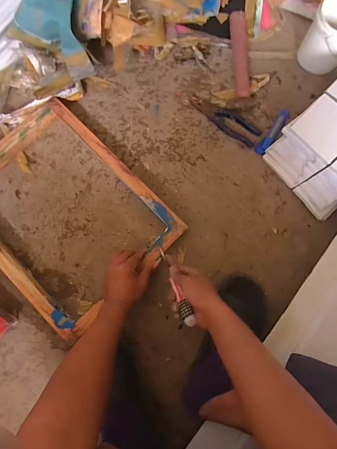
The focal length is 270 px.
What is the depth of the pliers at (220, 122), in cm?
65.7
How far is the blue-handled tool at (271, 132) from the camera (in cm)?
67.4
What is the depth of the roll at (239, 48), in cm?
67.3
